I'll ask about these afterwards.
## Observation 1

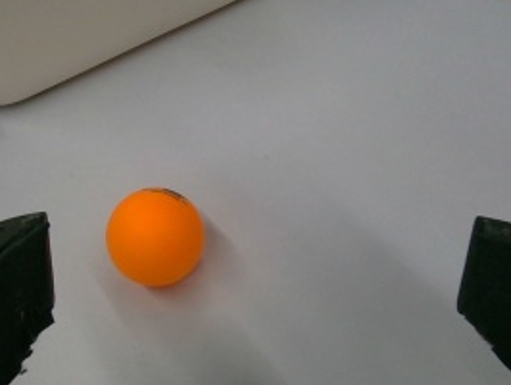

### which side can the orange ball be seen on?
left

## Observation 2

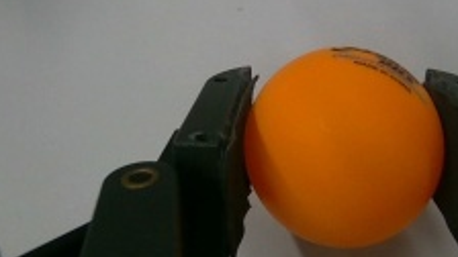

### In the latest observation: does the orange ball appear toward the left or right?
right

